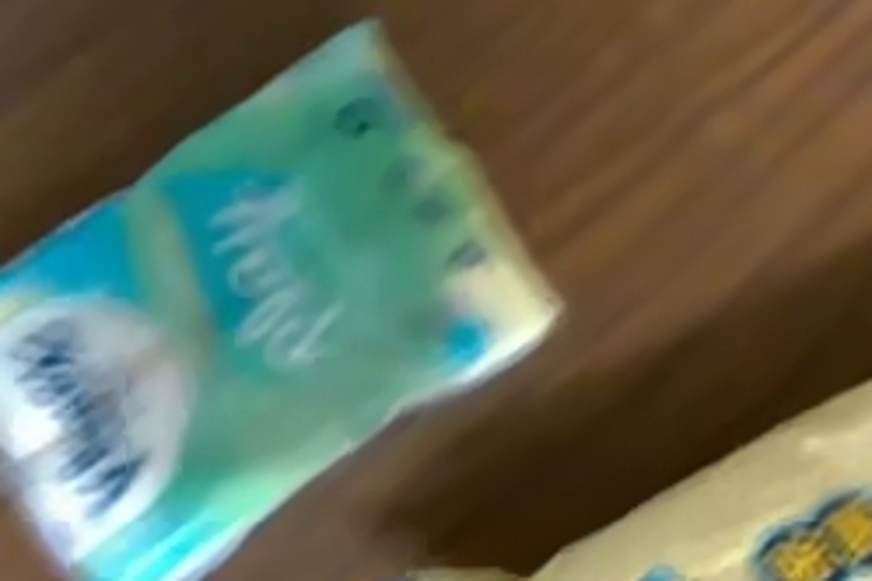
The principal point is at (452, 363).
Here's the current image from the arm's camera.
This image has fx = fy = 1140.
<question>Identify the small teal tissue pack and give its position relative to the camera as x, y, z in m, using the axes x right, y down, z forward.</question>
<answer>(-0.029, -0.006, 0.151)</answer>
